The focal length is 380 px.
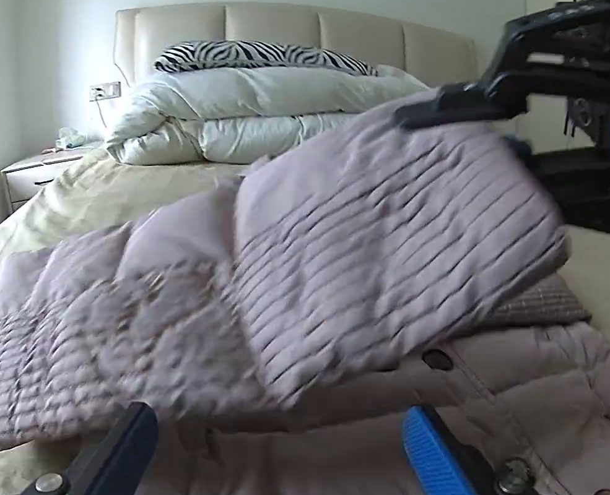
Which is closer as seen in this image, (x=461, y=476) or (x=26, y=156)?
(x=461, y=476)

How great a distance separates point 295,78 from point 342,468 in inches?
34.78

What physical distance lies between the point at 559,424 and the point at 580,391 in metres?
0.052

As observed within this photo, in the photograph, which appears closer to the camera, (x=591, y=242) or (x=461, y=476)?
(x=461, y=476)

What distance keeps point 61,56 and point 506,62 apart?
2.127 metres

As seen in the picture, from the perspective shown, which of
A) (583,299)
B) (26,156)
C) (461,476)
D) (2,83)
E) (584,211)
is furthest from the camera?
(26,156)

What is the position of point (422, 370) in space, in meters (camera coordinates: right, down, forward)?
(0.083, 0.084, 0.247)

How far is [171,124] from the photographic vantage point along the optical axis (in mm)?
864

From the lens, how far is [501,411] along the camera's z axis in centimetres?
21.2

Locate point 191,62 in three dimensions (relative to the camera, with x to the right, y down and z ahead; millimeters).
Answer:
(-269, -472, 839)

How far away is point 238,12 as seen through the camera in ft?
5.020

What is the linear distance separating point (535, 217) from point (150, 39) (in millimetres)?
1840

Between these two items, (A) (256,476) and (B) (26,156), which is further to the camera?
(B) (26,156)

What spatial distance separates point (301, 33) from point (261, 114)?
1.008 meters

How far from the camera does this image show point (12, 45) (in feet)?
4.346

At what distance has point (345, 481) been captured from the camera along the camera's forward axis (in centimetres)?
16.2

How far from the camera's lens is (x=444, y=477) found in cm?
7.8

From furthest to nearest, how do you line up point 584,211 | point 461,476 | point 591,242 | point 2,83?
point 2,83
point 591,242
point 584,211
point 461,476

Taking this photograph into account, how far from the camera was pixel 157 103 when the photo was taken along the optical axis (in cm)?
82.4

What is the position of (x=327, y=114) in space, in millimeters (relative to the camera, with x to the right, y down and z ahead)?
(59, -338, 918)

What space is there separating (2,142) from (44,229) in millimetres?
1498

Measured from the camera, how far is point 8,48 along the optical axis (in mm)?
1291

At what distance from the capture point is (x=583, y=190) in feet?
0.442
